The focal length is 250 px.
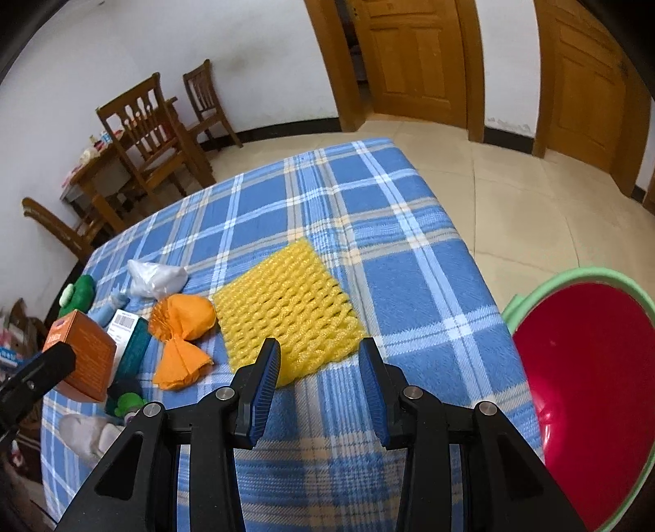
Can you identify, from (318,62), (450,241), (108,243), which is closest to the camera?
(450,241)

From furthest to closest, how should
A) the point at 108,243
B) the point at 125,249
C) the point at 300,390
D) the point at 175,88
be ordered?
the point at 175,88 > the point at 108,243 > the point at 125,249 > the point at 300,390

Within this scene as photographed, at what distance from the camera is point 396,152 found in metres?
0.24

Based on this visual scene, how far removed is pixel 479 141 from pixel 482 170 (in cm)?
36.9

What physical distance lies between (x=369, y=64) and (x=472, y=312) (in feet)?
6.80

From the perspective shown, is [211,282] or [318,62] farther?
[318,62]

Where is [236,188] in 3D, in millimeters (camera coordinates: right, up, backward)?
(-102, 109, -276)

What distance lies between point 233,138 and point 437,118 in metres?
1.68

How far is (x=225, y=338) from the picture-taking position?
5.58 inches

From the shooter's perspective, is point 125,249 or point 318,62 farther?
point 318,62

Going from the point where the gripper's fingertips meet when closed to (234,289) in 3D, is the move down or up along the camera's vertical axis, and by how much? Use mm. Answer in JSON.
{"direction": "up", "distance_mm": 30}

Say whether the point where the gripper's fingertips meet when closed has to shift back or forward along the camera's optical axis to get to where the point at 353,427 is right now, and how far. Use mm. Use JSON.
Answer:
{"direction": "back", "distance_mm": 24}

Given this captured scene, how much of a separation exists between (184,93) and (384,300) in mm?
2641

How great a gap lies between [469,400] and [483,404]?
0.04m

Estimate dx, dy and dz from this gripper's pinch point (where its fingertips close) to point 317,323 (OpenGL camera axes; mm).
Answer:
(-4, 13, -4)

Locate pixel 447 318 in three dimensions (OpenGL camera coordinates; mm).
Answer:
(68, -21, -125)

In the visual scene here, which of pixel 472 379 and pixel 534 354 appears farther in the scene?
pixel 534 354

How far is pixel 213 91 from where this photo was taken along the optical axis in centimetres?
151.7

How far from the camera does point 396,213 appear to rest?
0.600 ft

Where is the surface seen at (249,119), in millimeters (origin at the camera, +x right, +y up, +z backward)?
(-621, 1363, -1777)

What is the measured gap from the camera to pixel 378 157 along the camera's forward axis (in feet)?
0.78

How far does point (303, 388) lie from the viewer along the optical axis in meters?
0.12

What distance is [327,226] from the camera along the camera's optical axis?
191 mm

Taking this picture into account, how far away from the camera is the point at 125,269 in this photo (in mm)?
256

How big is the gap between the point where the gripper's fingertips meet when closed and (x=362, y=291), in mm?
43

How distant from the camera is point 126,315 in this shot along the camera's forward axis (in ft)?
0.56

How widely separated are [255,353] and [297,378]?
0.086 ft
